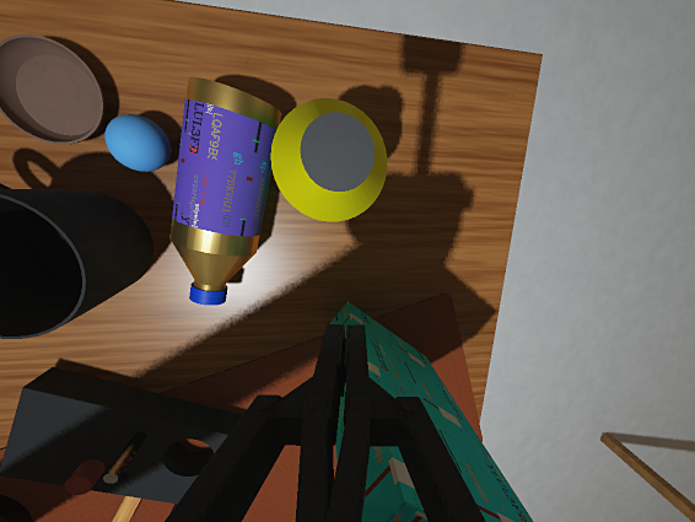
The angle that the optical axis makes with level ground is 76°.
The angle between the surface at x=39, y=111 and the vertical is 90°.
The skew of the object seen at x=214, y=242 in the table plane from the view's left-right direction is 76°.
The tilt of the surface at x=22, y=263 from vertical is 2°.
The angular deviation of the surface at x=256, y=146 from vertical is 45°.
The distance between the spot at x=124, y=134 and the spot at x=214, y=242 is 4 inches.
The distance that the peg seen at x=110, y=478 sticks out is 2 inches.
